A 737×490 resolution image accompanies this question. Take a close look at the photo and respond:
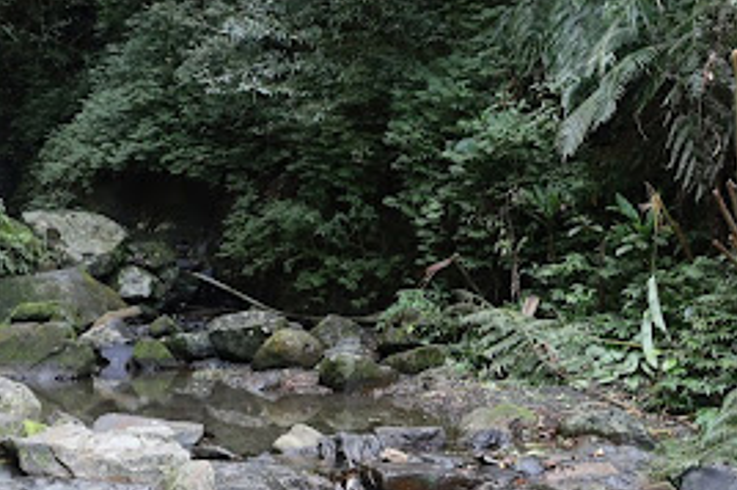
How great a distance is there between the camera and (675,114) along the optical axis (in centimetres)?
770

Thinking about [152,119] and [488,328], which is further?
[152,119]

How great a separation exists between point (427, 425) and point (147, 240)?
7487 mm

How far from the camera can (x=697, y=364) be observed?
22.6ft

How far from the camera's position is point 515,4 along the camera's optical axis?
10.6 m

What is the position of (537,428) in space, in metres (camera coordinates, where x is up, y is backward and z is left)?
(-1.32, -6.88, -1.21)

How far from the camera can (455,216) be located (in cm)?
1044

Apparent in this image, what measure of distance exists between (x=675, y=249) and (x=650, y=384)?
1.52m

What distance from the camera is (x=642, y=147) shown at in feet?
29.5

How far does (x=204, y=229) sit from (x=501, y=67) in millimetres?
5575

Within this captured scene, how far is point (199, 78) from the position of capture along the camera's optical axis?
1214 centimetres

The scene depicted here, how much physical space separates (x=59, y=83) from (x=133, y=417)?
11.2 metres

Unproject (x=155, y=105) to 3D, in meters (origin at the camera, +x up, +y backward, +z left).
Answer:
(1.93, -13.92, 3.02)

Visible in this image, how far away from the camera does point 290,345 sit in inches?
395

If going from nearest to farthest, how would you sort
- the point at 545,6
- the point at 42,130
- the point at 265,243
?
the point at 545,6, the point at 265,243, the point at 42,130

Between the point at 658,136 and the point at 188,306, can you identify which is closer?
the point at 658,136

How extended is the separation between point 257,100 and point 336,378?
4.63 metres

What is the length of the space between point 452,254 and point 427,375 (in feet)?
5.93

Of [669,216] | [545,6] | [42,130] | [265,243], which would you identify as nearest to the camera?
[669,216]

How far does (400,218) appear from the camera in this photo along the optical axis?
11.7m

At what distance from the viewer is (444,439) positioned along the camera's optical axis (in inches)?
274

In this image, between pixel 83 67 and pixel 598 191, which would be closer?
pixel 598 191

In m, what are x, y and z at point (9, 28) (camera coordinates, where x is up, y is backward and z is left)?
(3.77, -17.45, 6.35)
